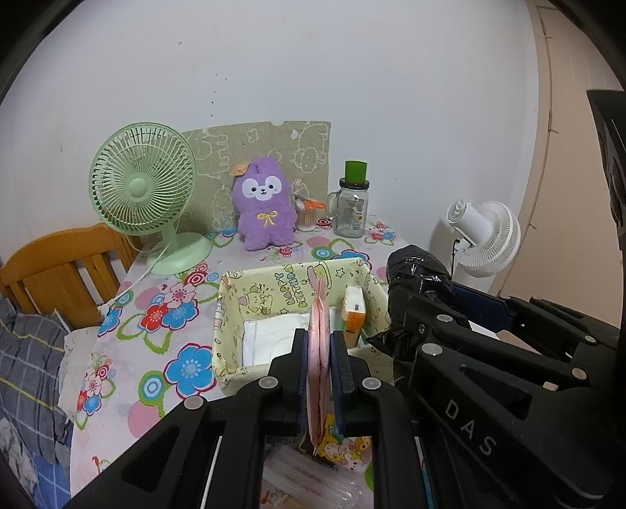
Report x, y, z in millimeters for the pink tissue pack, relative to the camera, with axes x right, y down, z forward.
(1, 47, 101)
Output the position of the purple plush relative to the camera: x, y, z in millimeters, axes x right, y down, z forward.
(-120, -184, 509)
